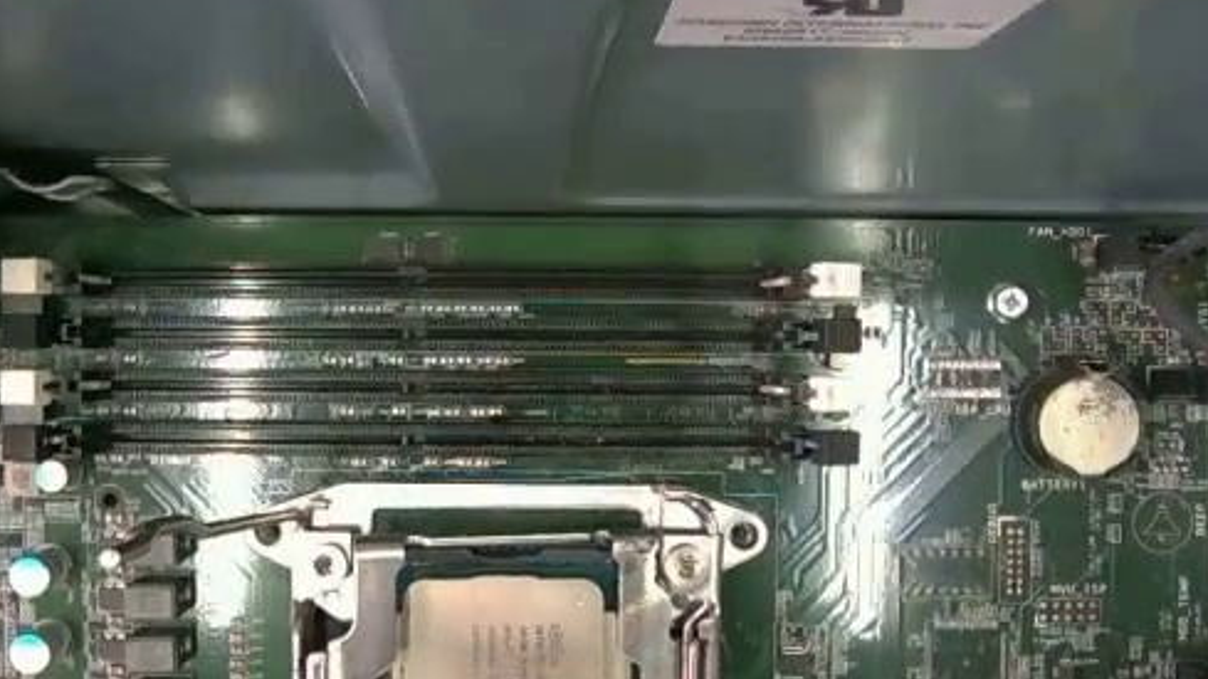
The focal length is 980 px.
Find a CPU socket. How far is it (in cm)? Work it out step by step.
Location: (443, 593)
Opposite edges: (295, 653), (720, 656)
Apparent span = sqrt((720 - 295)**2 + (656 - 653)**2) = 425 px
True span ~ 8.3 cm
Distance from the camera = focal length * true span / apparent span = 980 * 8.3 / 425 = 19.1 cm
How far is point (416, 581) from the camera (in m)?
0.188
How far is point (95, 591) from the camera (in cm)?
19.6
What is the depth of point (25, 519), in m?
0.196
